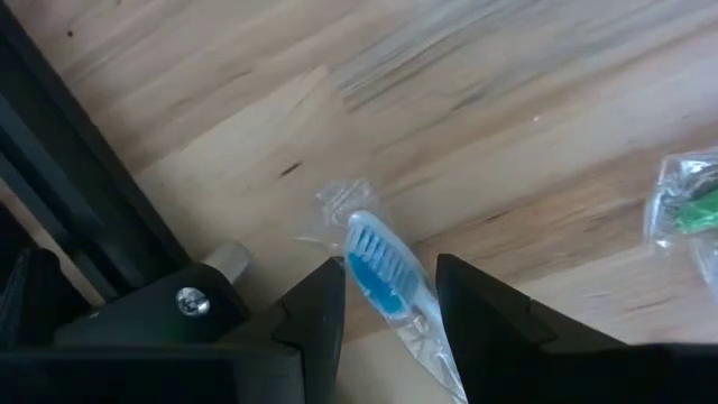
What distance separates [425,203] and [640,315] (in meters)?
0.075

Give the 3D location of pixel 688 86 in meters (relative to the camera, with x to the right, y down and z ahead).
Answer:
(0.079, -0.029, 0.087)

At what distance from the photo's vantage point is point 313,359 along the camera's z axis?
0.064 metres

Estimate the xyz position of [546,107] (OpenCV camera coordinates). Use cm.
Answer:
(4.7, -2.5, 9.2)

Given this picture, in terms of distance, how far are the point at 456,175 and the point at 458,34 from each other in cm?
3.6

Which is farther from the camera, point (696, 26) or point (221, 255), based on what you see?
point (221, 255)

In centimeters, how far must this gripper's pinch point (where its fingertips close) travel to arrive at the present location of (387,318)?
1.7

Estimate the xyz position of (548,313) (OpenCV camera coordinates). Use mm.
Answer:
(36, 21, 69)

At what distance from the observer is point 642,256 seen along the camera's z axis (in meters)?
0.103

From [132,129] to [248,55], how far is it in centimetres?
4.4

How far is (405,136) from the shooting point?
0.100m

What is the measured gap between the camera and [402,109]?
0.318ft

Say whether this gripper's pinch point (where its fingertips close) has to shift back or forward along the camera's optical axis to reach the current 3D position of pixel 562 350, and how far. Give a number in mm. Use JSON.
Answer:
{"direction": "back", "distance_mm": 54}

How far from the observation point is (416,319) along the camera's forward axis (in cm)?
11.5

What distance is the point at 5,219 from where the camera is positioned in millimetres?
111

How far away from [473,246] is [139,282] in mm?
98

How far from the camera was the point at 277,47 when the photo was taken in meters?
0.095

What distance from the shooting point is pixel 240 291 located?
0.411 feet

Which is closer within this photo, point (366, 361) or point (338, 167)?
point (338, 167)

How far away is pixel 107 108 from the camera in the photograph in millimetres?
107

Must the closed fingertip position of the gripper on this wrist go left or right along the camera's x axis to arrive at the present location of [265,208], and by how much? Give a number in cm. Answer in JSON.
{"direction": "left", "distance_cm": 4.0}

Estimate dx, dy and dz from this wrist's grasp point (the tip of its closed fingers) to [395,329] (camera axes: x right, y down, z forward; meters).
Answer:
(0.001, 0.022, 0.011)

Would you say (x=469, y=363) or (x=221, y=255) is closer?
(x=469, y=363)

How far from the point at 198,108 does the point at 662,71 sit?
121 millimetres

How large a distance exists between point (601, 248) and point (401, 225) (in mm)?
58
